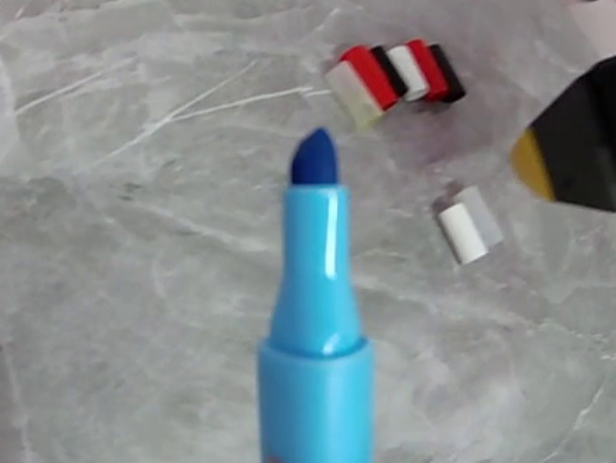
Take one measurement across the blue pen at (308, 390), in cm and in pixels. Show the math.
Physical span: about 1.4 cm
Endpoints: (258, 390), (371, 390)
Span in the image = 371 - 258 = 113 px
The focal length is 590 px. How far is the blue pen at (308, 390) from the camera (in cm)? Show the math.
Distance from the camera = focal length * physical span / span in the image = 590 * 1.4 / 113 = 7.3 cm
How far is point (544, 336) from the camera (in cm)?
33.2
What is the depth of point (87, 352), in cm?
20.3
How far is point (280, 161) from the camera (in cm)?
27.9
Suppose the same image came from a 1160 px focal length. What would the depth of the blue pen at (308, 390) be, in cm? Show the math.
Distance from the camera = focal length * physical span / span in the image = 1160 * 1.4 / 113 = 14.4 cm
